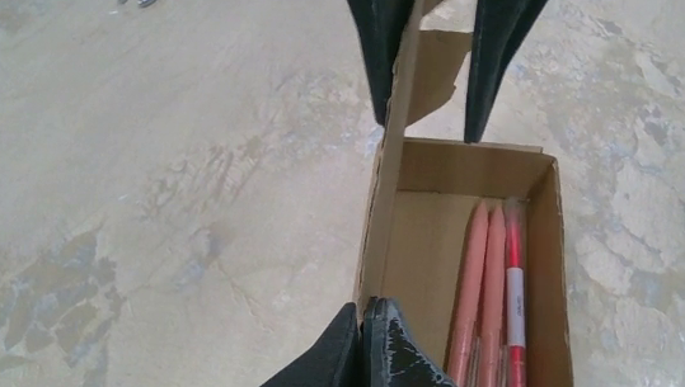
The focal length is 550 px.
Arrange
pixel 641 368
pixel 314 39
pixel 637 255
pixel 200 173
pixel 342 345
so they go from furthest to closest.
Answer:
pixel 314 39 > pixel 200 173 > pixel 637 255 > pixel 641 368 > pixel 342 345

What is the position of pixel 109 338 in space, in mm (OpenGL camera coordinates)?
(-136, -86, -335)

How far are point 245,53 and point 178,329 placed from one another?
0.774 ft

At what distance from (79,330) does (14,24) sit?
31.7 centimetres

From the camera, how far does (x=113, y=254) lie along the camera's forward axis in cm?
36.8

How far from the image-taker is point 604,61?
0.420m

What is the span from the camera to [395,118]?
0.540 feet

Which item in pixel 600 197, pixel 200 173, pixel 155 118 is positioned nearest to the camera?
pixel 600 197

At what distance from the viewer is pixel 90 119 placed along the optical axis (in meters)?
0.439

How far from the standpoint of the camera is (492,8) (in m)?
0.148

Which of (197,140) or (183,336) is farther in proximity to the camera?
(197,140)

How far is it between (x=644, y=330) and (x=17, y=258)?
1.293 feet

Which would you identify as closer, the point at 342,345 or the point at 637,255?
the point at 342,345

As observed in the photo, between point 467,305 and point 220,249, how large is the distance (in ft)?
0.528

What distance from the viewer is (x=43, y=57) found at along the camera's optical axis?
1.595 ft

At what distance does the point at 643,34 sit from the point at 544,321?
28.6cm

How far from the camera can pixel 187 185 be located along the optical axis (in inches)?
15.48

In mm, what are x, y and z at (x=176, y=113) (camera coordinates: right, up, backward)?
(-125, 60, -434)

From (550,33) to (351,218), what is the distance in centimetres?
23.8

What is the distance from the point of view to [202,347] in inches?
12.80

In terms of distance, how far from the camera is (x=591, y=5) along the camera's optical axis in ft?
1.504

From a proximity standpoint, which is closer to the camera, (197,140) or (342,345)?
(342,345)

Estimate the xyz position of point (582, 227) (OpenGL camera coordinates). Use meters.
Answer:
(0.156, -0.022, -0.340)
